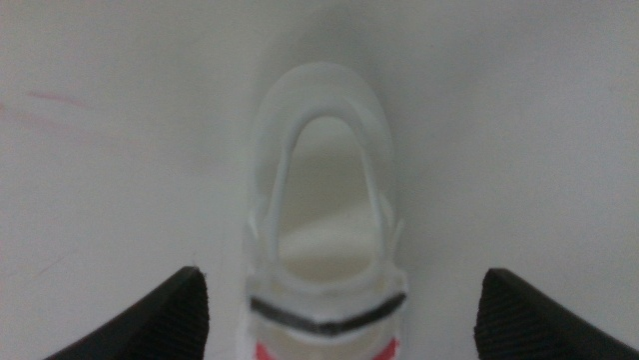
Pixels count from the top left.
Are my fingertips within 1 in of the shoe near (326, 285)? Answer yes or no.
Yes
